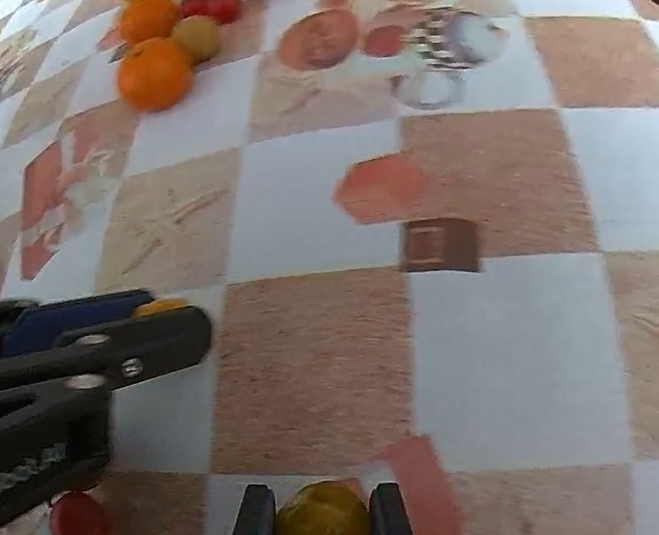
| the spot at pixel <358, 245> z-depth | 6.9 in |
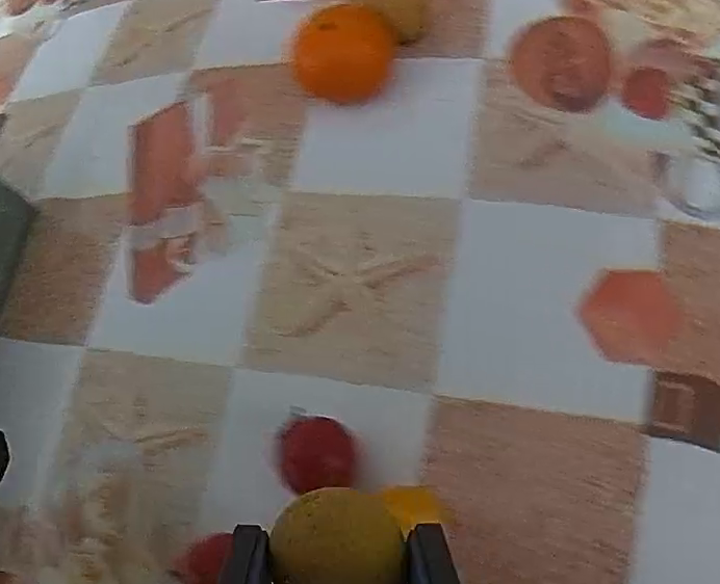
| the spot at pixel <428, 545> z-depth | 4.0 in |
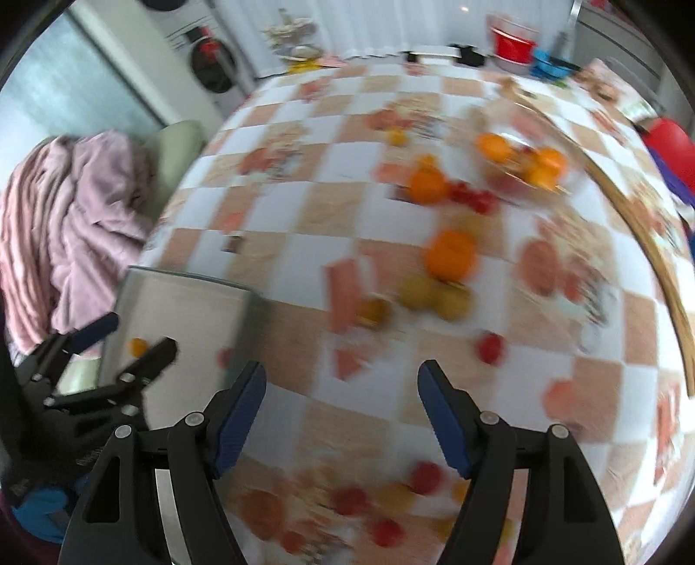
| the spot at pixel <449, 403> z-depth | 3.2 in |
